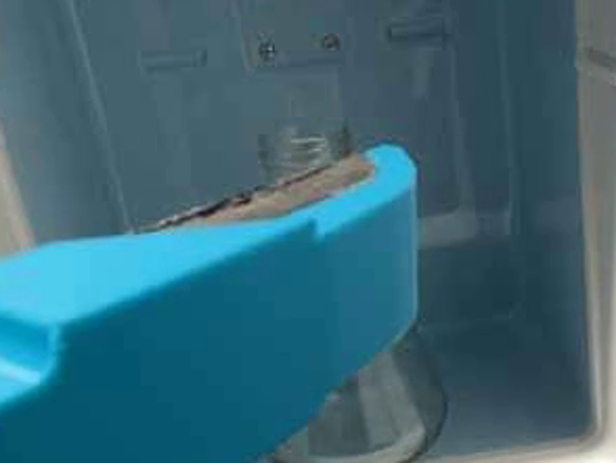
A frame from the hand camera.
Prompt: Say which is nearer to the lens: the point at <566, 91> or the point at <273, 74>. Tell me briefly.
Response: The point at <566, 91>, by the look of it.

Prompt: the point at <589, 122> further than 0.48 metres from cam
Write 1 for yes and 0 for no.
Response: 0

Prompt: What's nearer the camera in this picture, the point at <5, 143> or the point at <459, 306>? Tell me briefly.
Response: The point at <5, 143>.

